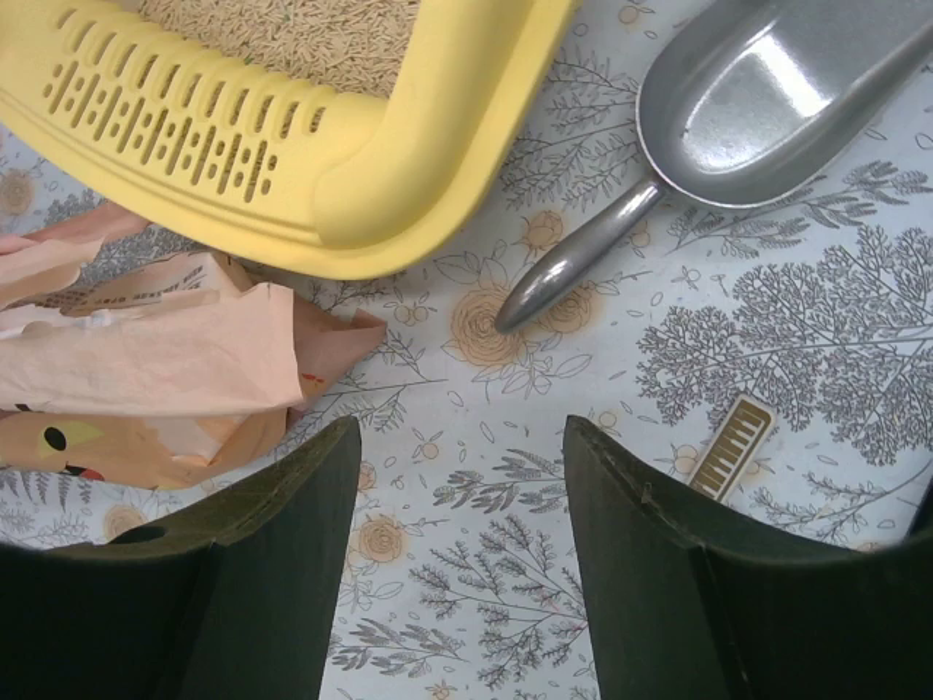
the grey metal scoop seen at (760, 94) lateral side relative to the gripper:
Right.
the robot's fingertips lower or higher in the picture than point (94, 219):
Lower.
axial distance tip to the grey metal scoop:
18 centimeters.
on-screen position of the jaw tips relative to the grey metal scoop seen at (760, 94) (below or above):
Below.
